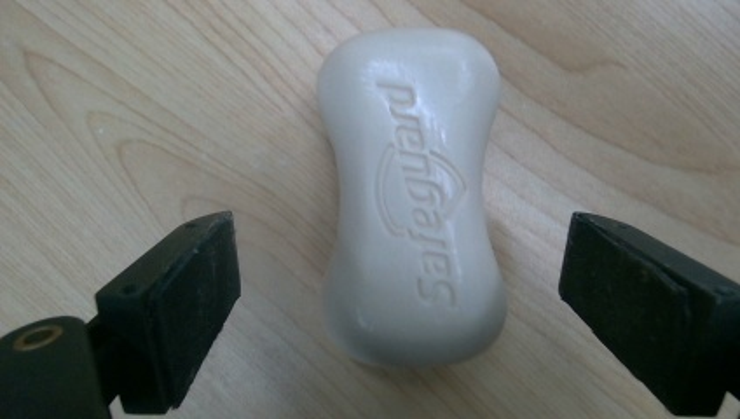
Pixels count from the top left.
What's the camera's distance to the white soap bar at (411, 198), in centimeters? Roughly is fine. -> Roughly 9cm.
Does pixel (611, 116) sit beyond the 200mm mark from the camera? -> No.
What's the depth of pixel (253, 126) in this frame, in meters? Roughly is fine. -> Roughly 0.13m.
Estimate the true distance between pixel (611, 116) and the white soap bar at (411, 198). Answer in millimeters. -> Roughly 80mm.
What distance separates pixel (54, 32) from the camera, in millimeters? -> Roughly 130mm.
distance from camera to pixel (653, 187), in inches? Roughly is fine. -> Roughly 5in.
